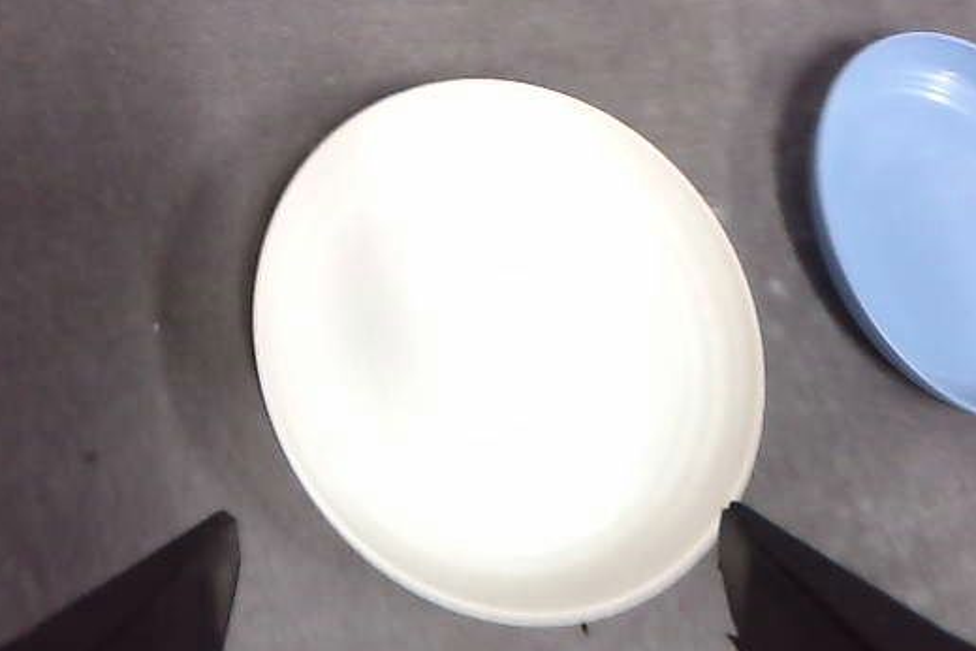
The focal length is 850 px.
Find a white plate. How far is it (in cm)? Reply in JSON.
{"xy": [508, 339], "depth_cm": 33.3}
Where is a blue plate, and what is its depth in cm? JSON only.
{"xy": [943, 147], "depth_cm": 44.6}
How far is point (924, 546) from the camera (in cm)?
38.5
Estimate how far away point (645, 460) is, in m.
0.333
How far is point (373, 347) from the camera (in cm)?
31.4
